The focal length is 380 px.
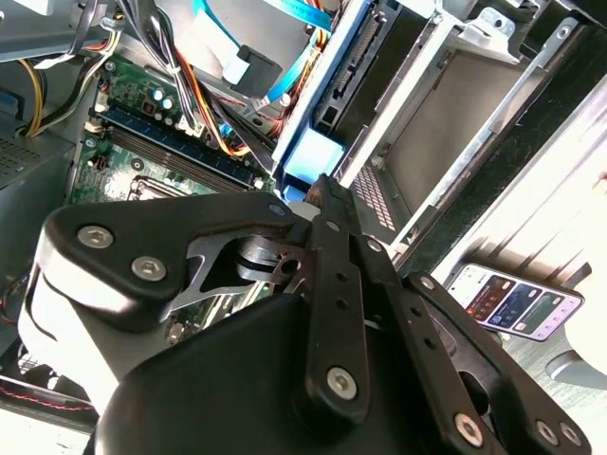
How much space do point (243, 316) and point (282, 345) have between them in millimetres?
10

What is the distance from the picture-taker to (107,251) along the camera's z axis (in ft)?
0.23

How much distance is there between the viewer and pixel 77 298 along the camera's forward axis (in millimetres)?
69

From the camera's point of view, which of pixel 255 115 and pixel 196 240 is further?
pixel 255 115

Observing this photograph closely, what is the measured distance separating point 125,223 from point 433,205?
154mm

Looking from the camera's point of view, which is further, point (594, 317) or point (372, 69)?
point (594, 317)

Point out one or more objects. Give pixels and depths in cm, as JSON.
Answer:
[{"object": "disk", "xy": [308, 156], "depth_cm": 19.1}]

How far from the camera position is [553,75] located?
0.507ft

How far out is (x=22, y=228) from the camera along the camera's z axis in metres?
0.32

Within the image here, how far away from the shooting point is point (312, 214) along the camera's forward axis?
0.13m

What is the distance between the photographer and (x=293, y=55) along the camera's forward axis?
1.020ft

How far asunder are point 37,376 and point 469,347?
339 millimetres

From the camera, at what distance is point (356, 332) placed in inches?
3.06

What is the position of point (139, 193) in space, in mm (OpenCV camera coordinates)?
(-154, -30, 355)

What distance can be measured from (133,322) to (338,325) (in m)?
0.04

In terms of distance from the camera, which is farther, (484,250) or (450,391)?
(484,250)

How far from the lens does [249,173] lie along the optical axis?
335 mm

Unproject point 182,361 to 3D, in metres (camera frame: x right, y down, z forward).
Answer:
(-0.020, 0.023, 0.062)
